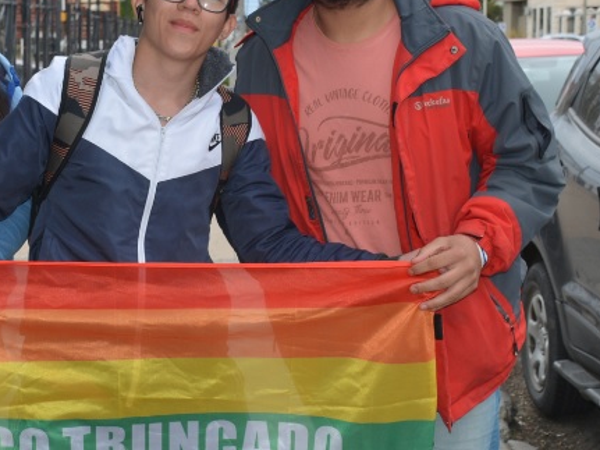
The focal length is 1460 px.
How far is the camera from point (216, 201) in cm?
357

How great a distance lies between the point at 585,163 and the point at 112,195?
4002 mm

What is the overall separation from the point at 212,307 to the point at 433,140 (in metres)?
0.65

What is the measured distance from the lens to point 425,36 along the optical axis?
3493mm

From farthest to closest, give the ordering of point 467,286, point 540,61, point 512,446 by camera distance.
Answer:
point 540,61, point 512,446, point 467,286

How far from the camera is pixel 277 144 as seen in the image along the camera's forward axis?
362cm

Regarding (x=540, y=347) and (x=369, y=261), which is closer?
(x=369, y=261)

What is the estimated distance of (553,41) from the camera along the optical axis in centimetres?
1369

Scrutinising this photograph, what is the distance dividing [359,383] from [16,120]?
1.02 m

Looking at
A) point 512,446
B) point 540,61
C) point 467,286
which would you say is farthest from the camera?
point 540,61

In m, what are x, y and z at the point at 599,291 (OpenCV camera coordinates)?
(1.32, 0.30, 6.68)

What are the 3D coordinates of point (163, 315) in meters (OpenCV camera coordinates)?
(-0.32, 0.21, 3.43)

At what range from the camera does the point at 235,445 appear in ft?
11.4

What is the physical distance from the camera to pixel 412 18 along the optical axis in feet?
11.6

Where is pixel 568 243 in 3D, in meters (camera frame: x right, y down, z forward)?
(1.27, 0.09, 7.13)

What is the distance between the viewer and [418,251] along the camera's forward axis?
11.2 ft

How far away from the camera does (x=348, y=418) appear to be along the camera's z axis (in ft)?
11.5

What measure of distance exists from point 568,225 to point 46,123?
4182mm

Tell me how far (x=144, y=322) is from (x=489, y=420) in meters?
0.87

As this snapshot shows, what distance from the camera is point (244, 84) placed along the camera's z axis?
12.0ft

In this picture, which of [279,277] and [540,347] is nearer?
[279,277]

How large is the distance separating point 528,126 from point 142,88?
36.5 inches

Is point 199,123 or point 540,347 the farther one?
point 540,347
